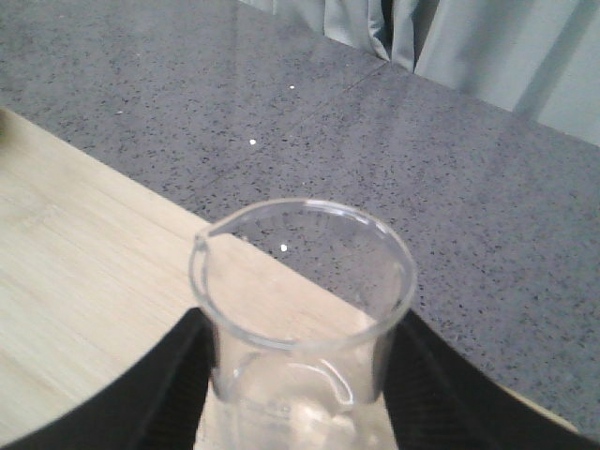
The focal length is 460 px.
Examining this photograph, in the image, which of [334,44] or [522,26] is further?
[334,44]

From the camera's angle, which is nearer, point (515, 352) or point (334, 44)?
point (515, 352)

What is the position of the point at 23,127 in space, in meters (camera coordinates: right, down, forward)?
(-0.155, -0.049, 0.257)

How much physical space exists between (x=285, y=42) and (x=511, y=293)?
0.34m

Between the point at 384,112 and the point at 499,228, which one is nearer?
the point at 499,228

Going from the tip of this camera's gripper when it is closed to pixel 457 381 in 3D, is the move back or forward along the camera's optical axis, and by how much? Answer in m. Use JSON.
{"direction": "back", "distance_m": 0.036}

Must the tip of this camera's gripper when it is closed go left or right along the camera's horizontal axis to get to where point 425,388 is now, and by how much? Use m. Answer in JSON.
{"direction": "right", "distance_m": 0.022}

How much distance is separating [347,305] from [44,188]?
0.518 ft

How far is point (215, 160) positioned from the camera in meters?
0.30

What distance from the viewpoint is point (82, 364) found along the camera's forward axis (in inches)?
6.42

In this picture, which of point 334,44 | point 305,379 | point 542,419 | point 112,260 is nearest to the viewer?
point 542,419

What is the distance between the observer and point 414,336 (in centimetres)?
9.7

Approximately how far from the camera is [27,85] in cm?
32.3

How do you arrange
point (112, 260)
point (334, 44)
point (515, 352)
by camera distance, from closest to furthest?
point (112, 260), point (515, 352), point (334, 44)

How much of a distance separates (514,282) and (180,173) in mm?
207

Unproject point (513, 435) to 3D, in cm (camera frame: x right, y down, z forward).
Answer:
(3.0, 3.1, 6.5)

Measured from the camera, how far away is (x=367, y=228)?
0.21m

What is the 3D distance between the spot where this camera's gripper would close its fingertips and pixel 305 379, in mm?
17

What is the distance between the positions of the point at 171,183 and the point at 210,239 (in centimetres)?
9.6

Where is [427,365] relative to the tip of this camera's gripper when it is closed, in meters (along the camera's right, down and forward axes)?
(0.023, -0.004, -0.031)

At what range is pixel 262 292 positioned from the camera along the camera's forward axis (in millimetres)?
192

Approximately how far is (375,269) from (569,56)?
36.9 centimetres

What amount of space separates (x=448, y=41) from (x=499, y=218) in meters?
0.22

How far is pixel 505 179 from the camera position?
0.35 meters

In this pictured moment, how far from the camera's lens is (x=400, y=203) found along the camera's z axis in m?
0.30

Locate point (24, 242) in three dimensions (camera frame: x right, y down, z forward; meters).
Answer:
(-0.119, 0.012, 0.199)

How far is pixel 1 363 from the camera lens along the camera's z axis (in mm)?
158
